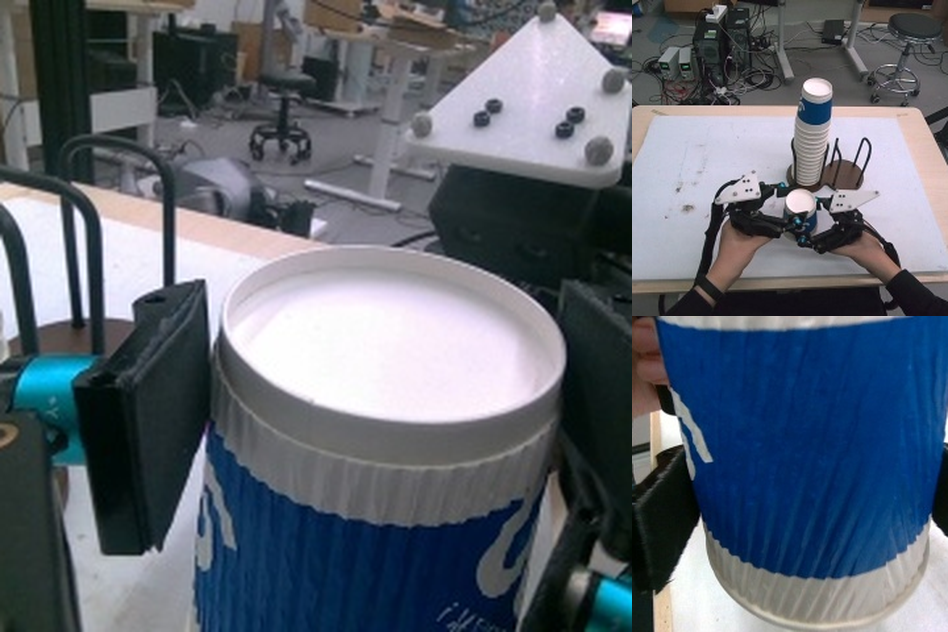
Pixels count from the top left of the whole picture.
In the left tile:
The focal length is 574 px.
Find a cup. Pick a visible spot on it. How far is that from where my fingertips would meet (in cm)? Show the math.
Where the fingertips would meet: pixel (380, 353), depth ~ 11.4 cm
Cup: pixel (385, 435), depth ~ 7.7 cm
Forward = object depth - fingertip depth = 7.7 - 11.4 = -3.7 cm
Right of the fingertips ~ -0.2 cm
Down from the fingertips ~ 0.9 cm
Total distance = sqrt(forward**2 + right**2 + down**2) = sqrt((-3.7)**2 + (-0.2)**2 + 0.9**2) = 3.8 cm
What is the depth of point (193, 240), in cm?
53.9
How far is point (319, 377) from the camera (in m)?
0.087
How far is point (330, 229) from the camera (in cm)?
239.4
